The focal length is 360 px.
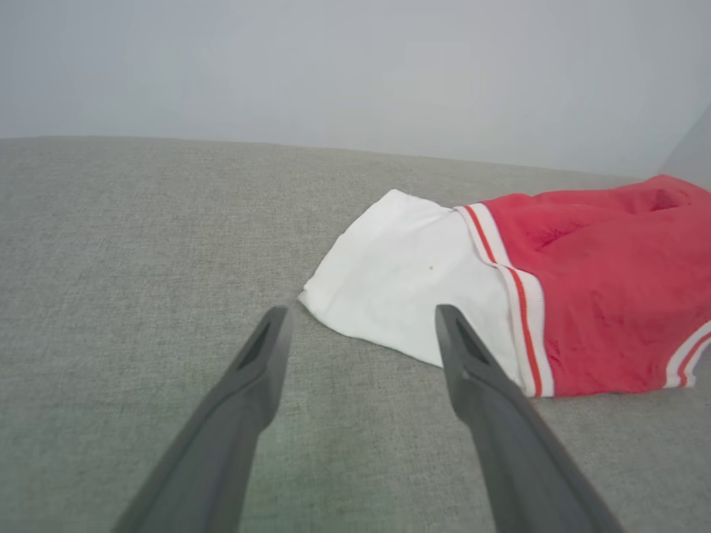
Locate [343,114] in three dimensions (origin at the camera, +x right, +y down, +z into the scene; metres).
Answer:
(-0.017, -0.204, 0.480)

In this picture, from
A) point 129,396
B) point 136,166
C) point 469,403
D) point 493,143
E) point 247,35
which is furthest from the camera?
point 493,143

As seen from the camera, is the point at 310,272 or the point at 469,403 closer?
the point at 469,403

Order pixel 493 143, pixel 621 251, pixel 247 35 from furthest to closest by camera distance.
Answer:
pixel 493 143 > pixel 247 35 > pixel 621 251

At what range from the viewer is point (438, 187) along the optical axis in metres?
0.320

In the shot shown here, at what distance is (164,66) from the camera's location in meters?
0.410

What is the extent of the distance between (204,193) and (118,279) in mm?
94

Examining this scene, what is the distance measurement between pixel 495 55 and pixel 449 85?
0.223 ft

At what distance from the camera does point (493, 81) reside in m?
0.480

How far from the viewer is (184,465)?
0.063 metres

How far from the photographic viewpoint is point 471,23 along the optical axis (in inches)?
16.66

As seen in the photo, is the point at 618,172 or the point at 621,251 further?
the point at 618,172

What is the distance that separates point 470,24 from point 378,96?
0.458 feet

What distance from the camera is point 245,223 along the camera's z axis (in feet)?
0.827

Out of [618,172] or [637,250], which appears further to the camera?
[618,172]

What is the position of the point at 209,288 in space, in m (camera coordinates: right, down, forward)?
(-0.082, 0.012, 0.208)

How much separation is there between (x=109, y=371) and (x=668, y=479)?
0.270 m

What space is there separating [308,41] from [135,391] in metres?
0.406

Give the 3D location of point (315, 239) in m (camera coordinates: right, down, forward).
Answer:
(-0.027, -0.019, 0.248)

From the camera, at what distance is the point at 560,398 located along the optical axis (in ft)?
0.614

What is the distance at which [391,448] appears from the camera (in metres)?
0.160

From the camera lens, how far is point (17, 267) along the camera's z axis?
206mm

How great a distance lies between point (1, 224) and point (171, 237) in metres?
0.109
